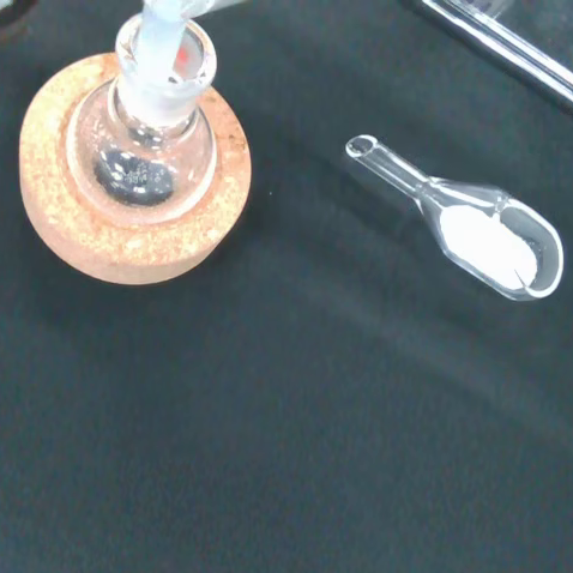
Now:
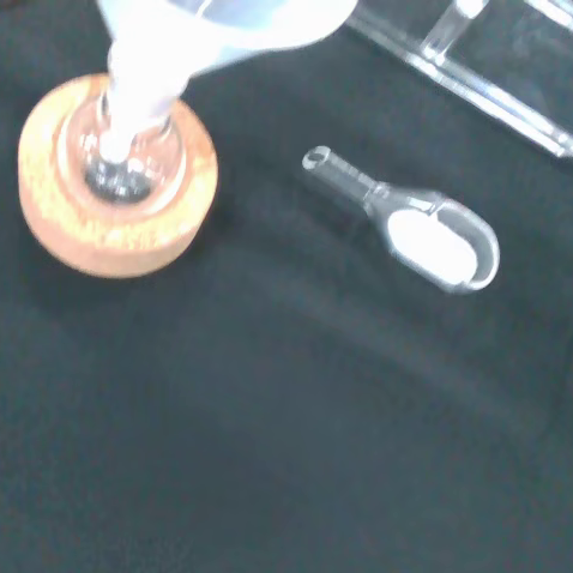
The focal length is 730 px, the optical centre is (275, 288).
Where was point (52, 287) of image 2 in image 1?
[61, 297]
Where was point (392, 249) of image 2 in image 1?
[445, 250]
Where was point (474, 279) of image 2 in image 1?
[535, 285]
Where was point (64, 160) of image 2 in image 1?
[73, 154]
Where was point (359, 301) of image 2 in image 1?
[405, 309]
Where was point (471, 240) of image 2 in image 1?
[532, 242]
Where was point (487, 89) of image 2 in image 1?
[547, 63]
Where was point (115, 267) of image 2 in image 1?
[134, 276]
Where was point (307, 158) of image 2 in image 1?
[351, 146]
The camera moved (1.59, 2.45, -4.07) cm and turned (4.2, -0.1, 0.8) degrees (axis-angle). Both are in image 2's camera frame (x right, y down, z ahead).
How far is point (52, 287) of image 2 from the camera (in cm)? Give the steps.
Same point in image 1: (61, 297)
Lens distortion: small
Corrected for the turn = (61, 297) rotated by (-4.2, 0.1, -0.8) degrees = (62, 354)
Parallax in y = 354 - 287 = 67 px
Pixels from centre = 354 - 288 = 66 px
Depth = (focal length × move down - pixels from centre × move ahead) / parallax = (730 × 2.45 - 66 × (-4.07)) / 67 = (1788.5 - (-268.62)) / 67 = 2057.12 / 67 = 30.7 cm
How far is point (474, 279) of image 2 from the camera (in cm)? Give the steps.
Same point in image 1: (535, 285)
Lens distortion: small
Corrected for the turn = (535, 285) rotated by (-4.2, 0.1, -0.8) degrees = (537, 335)
Parallax in x = 537 - 474 = 63 px
Pixels from centre = 537 - 275 = 262 px
Depth = (focal length × move right - pixels from centre × move ahead) / parallax = (730 × 1.59 - 262 × (-4.07)) / 63 = (1160.7 - (-1066.34)) / 63 = 2227.04 / 63 = 35.3 cm
